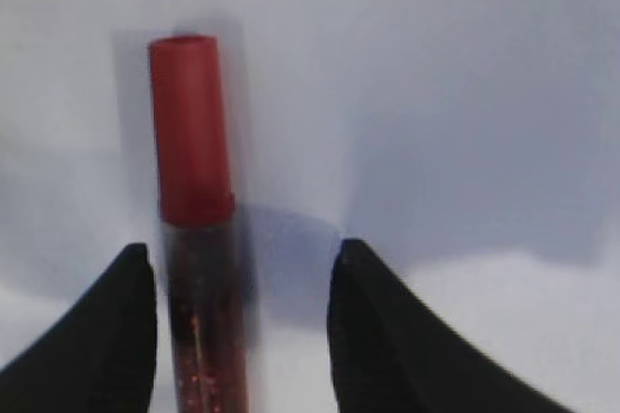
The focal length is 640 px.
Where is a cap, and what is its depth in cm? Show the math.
Position in the image: (192, 143)
Opposite edges: (179, 36), (200, 225)
Apparent size = √((200 − 179)² + (225 − 36)²) = 190 px
Physical size ≈ 3.3 cm
Distance from the camera = focal length × physical size ÷ apparent size = 640 × 3.3 ÷ 190 = 11.1 cm
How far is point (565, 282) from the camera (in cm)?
11.7
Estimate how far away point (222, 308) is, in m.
0.119
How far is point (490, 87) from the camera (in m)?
0.109
